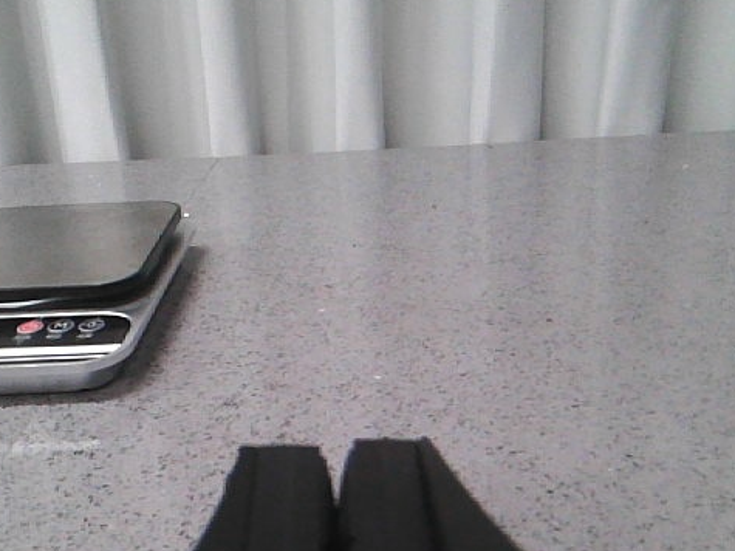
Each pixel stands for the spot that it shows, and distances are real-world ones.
**Question:** What is the direct line distance between the point at [144, 166] and the point at [516, 513]?
**Answer:** 59 centimeters or so.

**Question:** Let me know the depth of the point at [516, 513].
**Answer:** Looks like 26 centimeters.

**Question:** Report the point-to-point distance between the point at [325, 331] and the point at [585, 469].
**Answer:** That's roughly 15 centimeters.

**Question:** Find the distance between the point at [140, 98] and the camera.
**Answer:** Somewhere near 78 centimeters.

